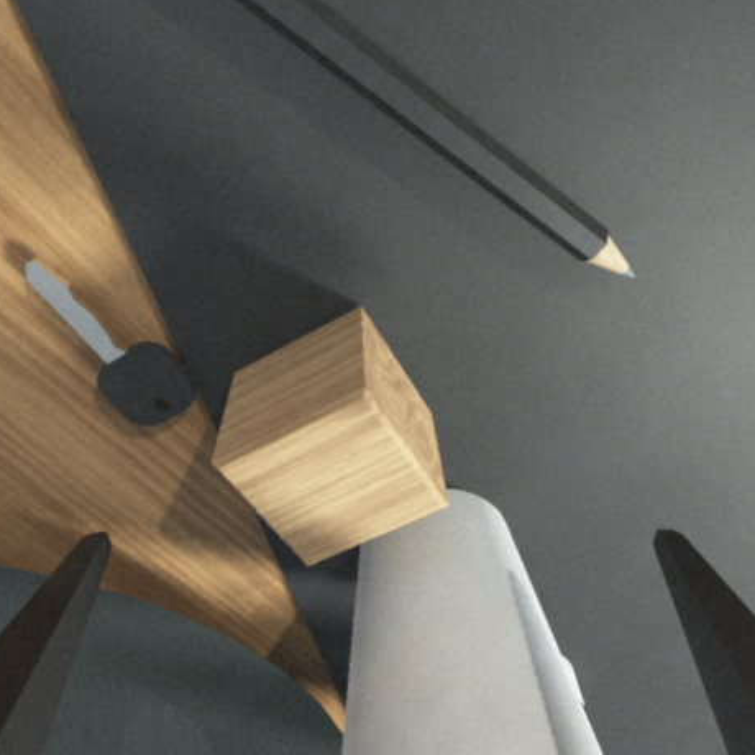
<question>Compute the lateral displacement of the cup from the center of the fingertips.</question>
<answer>1.6 cm to the right</answer>
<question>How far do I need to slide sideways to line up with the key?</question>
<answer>6.3 cm to the left</answer>
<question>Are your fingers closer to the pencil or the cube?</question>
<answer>The cube</answer>
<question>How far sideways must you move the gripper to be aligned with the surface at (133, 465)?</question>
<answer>7.0 cm to the left</answer>
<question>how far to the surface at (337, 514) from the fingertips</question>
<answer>Approx. 2.1 cm</answer>
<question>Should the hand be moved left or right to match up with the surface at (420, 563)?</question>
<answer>Right</answer>
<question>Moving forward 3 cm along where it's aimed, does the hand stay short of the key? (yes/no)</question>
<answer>Yes</answer>
